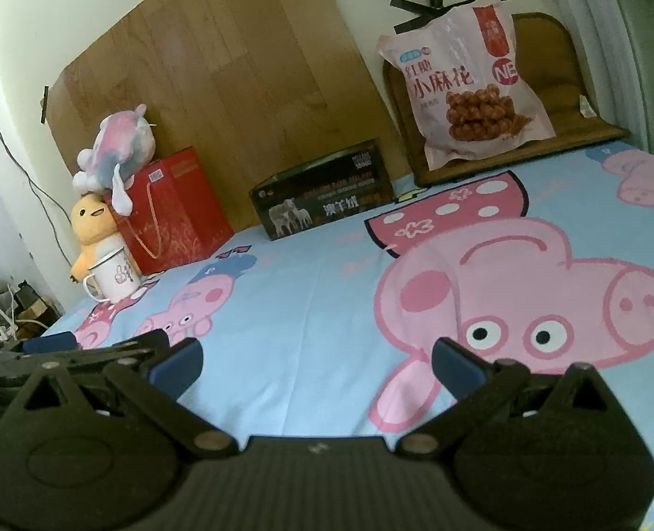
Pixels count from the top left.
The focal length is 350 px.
Need depth of point (507, 259) from the camera. -> 9.9 in from the camera.
Find out if point (129, 319) is farther than 10 in from the camera
Reply YES or NO. -> YES
Depth-wise, which is further back, point (533, 233) or point (167, 313)? -> point (167, 313)
What depth does the camera see point (374, 137) at? -> About 22.7 in from the camera.
Give me the range from the camera to point (468, 48). -> I'd say 16.1 in.
Estimate how far from the lens point (311, 178) is. -> Maybe 18.7 in.
